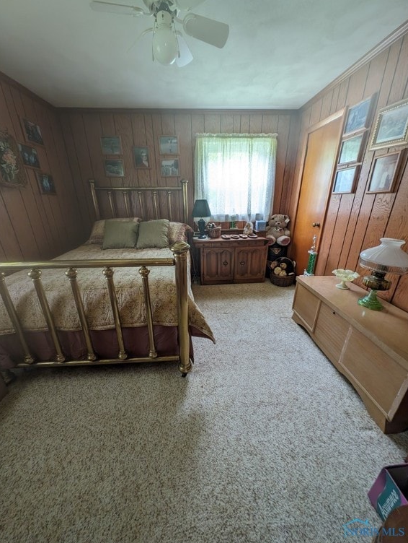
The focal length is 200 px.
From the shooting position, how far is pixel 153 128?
2.83 m

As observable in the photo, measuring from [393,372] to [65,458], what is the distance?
5.97ft

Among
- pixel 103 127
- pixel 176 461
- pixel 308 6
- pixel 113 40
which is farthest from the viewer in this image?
pixel 103 127

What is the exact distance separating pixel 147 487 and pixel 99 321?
934mm

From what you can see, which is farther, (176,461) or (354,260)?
(354,260)

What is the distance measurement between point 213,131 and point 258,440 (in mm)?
3491

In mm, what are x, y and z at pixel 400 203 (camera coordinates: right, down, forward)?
(1510, -524, 1514)

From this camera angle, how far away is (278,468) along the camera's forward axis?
3.27 feet

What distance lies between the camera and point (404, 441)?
1096 mm

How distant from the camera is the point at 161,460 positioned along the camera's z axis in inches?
40.4

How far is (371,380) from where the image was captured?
47.3 inches

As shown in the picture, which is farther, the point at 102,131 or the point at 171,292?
the point at 102,131

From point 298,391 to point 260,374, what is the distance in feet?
0.89

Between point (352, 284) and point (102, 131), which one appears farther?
point (102, 131)

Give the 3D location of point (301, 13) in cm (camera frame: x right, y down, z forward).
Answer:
(65, -172, 132)

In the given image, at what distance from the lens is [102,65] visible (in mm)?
1845

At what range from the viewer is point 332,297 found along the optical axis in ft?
5.21

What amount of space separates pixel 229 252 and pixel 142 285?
5.81ft

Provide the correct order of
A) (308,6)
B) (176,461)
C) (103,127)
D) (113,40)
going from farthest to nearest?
(103,127), (113,40), (308,6), (176,461)

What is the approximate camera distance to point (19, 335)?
4.43 ft

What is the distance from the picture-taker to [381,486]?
0.83 meters

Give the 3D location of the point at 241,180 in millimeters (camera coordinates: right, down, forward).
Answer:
(579, -1395, 3022)

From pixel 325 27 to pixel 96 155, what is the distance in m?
2.85
